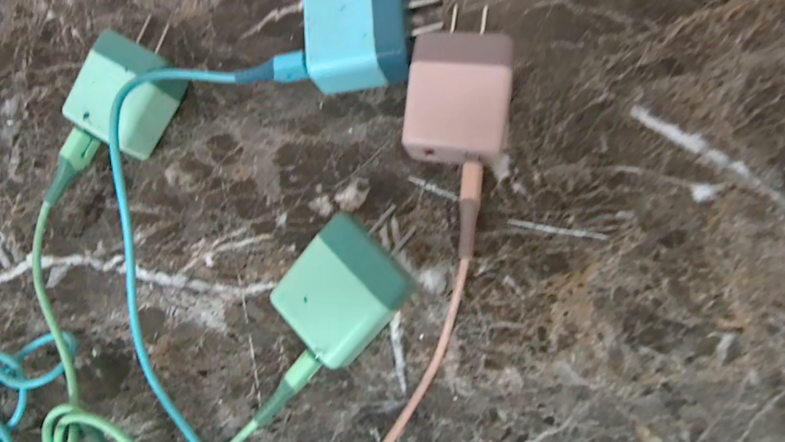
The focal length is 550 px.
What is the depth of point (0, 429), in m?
0.243
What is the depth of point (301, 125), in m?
0.257
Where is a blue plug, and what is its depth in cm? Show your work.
Pixel: (352, 30)
Endpoints: (305, 39), (406, 24)
Apparent span = sqrt((406 - 305)^2 + (39 - 24)^2) = 102 px
Real span ≈ 4.5 cm
Distance from the camera = focal length * real span / apparent span = 550 * 4.5 / 102 = 24.3 cm
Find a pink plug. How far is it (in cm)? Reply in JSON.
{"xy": [458, 101], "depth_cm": 21.6}
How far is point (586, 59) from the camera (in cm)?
23.4
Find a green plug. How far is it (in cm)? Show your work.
Pixel: (340, 291)
Endpoints: (297, 334), (383, 248)
Apparent span = sqrt((383 - 297)^2 + (334 - 248)^2) = 122 px
Real span ≈ 4.6 cm
Distance from the camera = focal length * real span / apparent span = 550 * 4.6 / 122 = 20.7 cm
